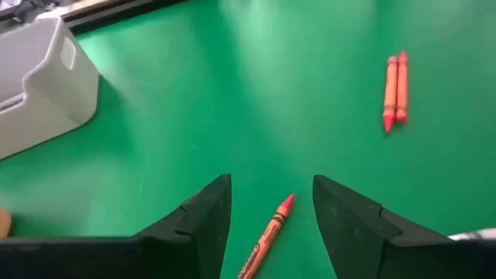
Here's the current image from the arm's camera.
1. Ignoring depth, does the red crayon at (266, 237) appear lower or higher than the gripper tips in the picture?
Lower
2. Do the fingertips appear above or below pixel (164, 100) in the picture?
Below
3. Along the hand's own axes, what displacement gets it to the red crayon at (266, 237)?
0.002 m right, then 0.070 m down, then 0.048 m forward
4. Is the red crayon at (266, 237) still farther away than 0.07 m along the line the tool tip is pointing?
No
